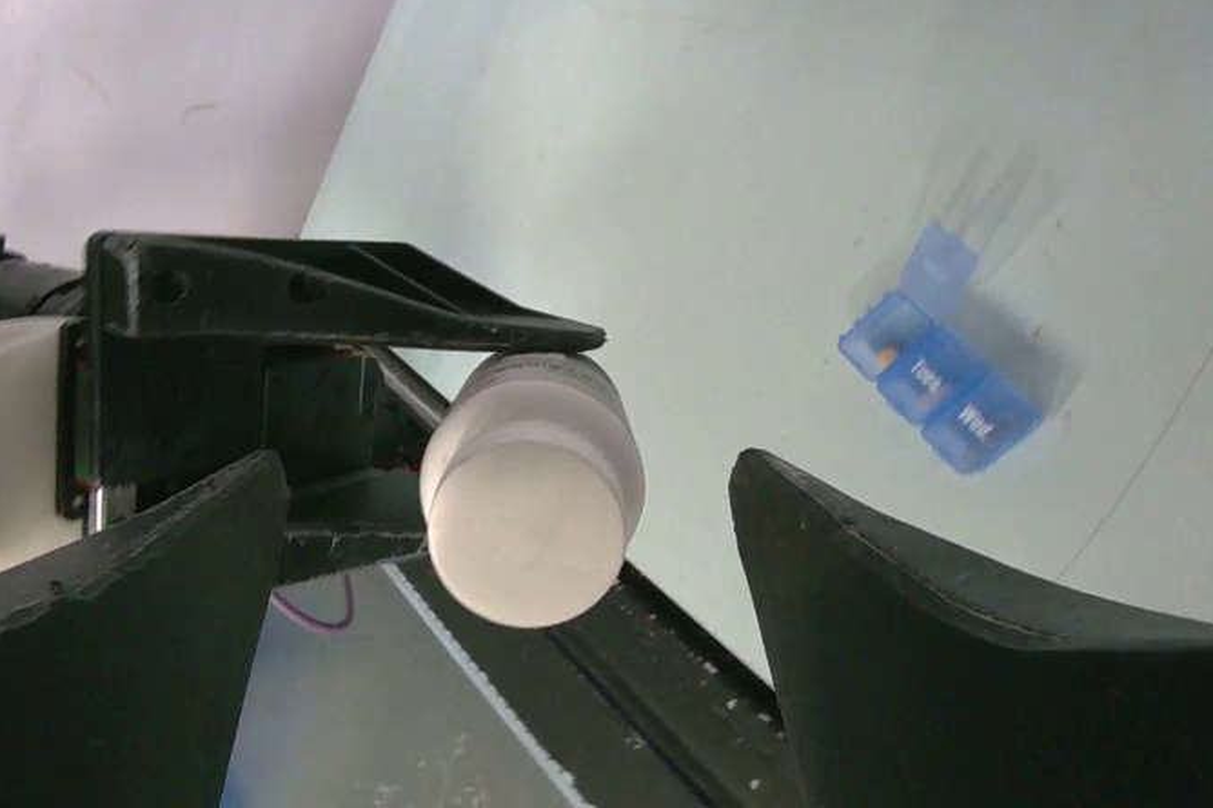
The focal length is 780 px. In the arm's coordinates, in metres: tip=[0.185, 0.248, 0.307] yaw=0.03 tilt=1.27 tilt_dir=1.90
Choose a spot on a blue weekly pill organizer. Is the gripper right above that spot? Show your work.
Blue weekly pill organizer: at (945, 391)
Where the gripper would land: (508, 465)
Error right in the image ≈ 0.011 m
Error up in the image ≈ 0.060 m
Image right, in the arm's axes = (cos(yaw), sin(yaw)) = (cos(0.03), sin(0.03)) = (1.000, 0.030)
Image up, in the arm's axes = (-sin(yaw), cos(yaw)) = (-0.030, 1.000)
Move = error right × image right + error up × image up = 0.011 × (1.000, 0.030) + 0.060 × (-0.030, 1.000) = (0.009, 0.060) m
New position = tip + move = (0.185, 0.248) + (0.009, 0.060) = (0.194, 0.308) m
Length of the move = √(0.009² + 0.060²) = 0.061 m
Lined up (within 0.02 m)? 0.061 ≥ 0.02, so no
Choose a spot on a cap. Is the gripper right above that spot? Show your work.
Cap: at (529, 531)
Where the gripper would land: (508, 465)
Error right in the image ≈ 0.000 m
Error up in the image ≈ -0.012 m
Image right, in the arm's axes = (cos(yaw), sin(yaw)) = (cos(0.03), sin(0.03)) = (1.000, 0.030)
Image up, in the arm's axes = (-sin(yaw), cos(yaw)) = (-0.030, 1.000)
Move = error right × image right + error up × image up = 0.000 × (1.000, 0.030) + (-0.012) × (-0.030, 1.000) = (0.000, -0.012) m
New position = tip + move = (0.185, 0.248) + (0.000, -0.012) = (0.185, 0.236) m
Length of the move = √(0.000² + (-0.012)²) = 0.012 m
Lined up (within 0.02 m)? 0.012 < 0.02, so yes
